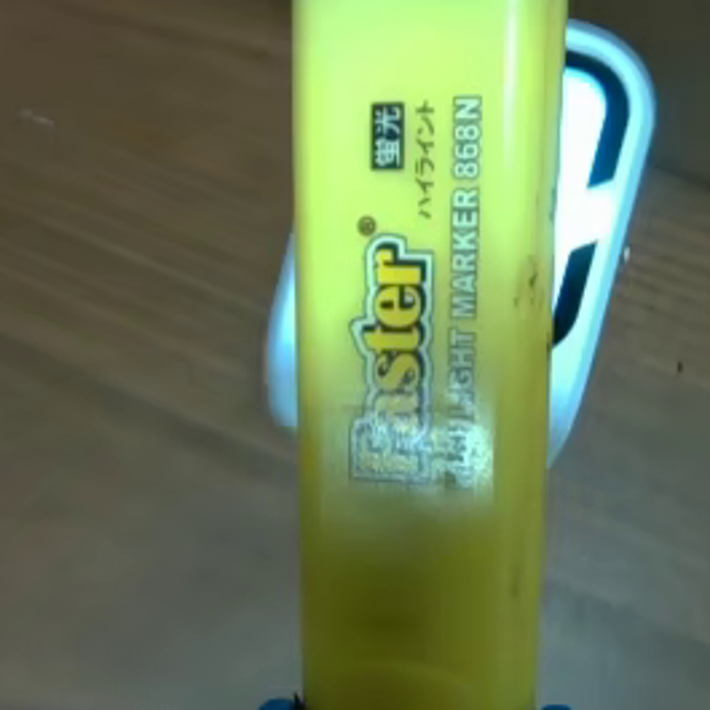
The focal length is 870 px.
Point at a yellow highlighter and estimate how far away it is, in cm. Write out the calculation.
Position in the image: (430, 30)
Endpoints: (301, 436), (545, 436)
Apparent size = 545 - 301 = 244 px
Actual size ~ 2.3 cm
Distance from the camera = focal length * actual size / apparent size = 870 * 2.3 / 244 = 8.2 cm
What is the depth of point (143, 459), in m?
0.289
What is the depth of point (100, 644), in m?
0.273
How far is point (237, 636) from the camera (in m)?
0.276
